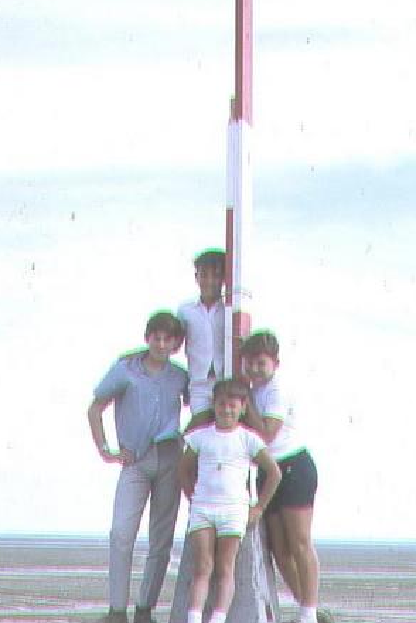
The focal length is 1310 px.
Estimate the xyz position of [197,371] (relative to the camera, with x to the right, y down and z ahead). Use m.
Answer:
(-0.06, 0.34, 7.51)

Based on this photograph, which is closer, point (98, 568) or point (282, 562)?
point (282, 562)

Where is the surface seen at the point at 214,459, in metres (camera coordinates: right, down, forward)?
(0.03, 0.78, 6.94)

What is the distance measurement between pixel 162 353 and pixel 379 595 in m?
10.2

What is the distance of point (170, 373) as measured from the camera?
24.8ft

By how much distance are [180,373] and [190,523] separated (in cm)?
95

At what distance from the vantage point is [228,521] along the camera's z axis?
6.90 m

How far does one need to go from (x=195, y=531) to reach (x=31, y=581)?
13.7m

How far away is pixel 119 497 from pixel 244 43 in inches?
108

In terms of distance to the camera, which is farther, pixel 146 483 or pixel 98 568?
pixel 98 568

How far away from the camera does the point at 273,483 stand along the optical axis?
697cm

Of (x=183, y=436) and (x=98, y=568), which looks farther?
(x=98, y=568)

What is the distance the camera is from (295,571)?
291 inches

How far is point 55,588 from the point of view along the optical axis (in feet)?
58.9

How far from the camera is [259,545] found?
7376mm

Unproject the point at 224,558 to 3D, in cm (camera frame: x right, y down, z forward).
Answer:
(9, 130, 692)

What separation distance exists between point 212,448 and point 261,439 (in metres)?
0.27

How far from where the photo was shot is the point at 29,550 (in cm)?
4192

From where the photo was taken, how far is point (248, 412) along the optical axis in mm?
7274

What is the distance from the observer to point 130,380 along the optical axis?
752 cm

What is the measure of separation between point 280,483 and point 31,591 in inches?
421
